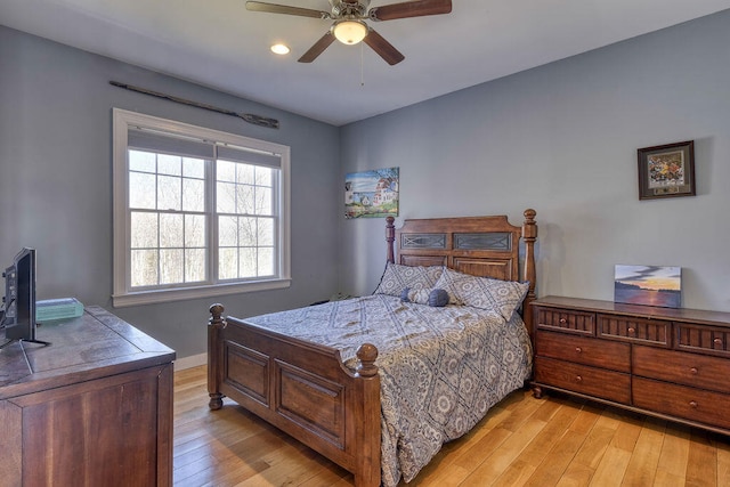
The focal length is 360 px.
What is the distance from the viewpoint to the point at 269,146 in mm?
4215

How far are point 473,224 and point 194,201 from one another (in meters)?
2.86

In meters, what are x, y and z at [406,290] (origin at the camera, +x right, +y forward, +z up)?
(0.41, 3.56, -0.46)

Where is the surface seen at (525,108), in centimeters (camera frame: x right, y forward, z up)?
(151, 339, 127)

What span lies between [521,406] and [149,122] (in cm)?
401

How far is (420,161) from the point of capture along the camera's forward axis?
4164 millimetres

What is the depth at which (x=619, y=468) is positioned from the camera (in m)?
2.01

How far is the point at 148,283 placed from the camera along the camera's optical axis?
3398 millimetres

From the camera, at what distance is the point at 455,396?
220 centimetres

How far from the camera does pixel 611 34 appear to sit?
2.77 m

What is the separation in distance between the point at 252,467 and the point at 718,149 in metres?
3.68

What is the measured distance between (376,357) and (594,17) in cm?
278

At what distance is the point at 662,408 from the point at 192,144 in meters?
4.40

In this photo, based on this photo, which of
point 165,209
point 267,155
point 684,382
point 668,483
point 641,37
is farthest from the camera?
point 267,155

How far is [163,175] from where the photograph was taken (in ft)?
11.4

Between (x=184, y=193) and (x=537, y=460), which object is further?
(x=184, y=193)

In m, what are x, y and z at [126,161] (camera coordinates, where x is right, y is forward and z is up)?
(-2.13, 3.20, 0.73)

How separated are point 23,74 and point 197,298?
7.40ft

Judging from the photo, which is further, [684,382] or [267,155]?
[267,155]

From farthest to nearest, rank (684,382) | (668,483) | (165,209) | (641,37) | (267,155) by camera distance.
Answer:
(267,155)
(165,209)
(641,37)
(684,382)
(668,483)

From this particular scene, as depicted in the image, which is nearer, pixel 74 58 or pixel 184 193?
pixel 74 58

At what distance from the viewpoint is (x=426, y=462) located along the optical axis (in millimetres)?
1879

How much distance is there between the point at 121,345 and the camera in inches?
61.4
